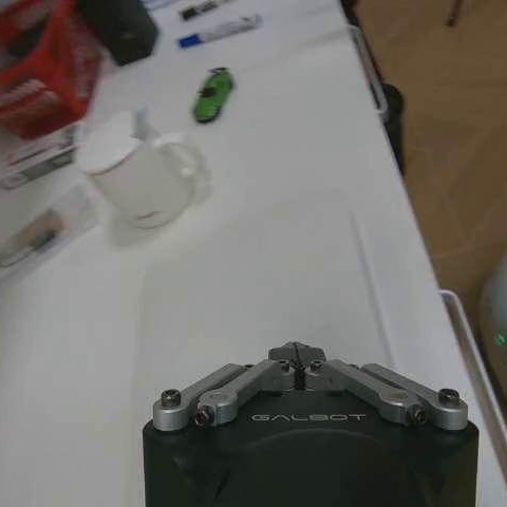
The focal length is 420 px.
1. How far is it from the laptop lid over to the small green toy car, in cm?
30.1 centimeters
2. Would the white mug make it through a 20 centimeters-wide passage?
yes
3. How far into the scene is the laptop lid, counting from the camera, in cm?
37.2 centimeters
